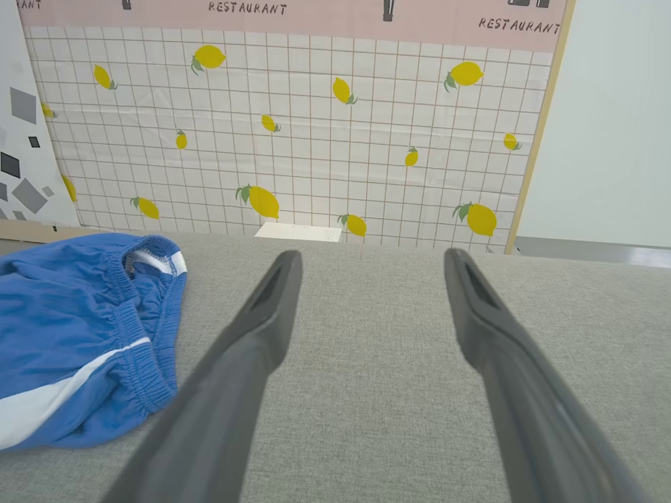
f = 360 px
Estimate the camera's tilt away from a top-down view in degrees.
61
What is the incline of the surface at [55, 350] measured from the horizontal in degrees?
28
